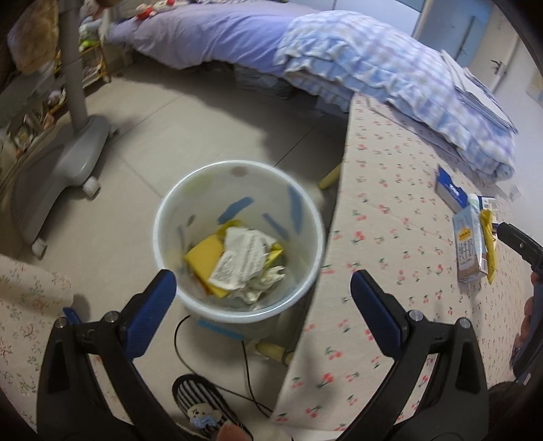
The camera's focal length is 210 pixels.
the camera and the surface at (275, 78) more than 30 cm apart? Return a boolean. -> true
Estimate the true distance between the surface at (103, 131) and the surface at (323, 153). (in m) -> approx 0.830 m
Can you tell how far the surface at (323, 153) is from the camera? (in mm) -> Estimated at 711 mm.
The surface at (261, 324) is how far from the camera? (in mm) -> Somewhere near 328 mm.
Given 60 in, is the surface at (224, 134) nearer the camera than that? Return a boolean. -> true
